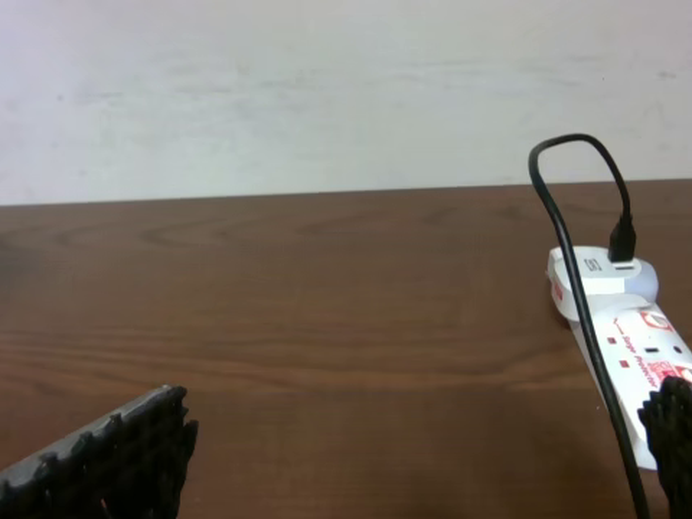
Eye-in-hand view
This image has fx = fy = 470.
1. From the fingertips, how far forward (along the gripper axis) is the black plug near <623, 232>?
23.6 centimeters
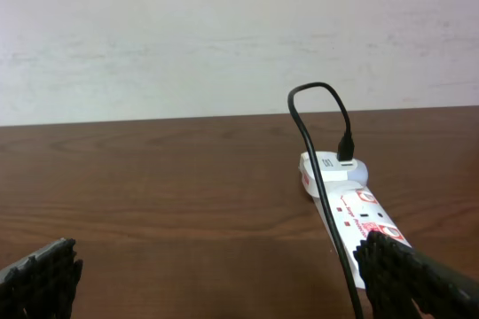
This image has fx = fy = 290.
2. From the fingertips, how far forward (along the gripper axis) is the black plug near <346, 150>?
23.3 centimeters
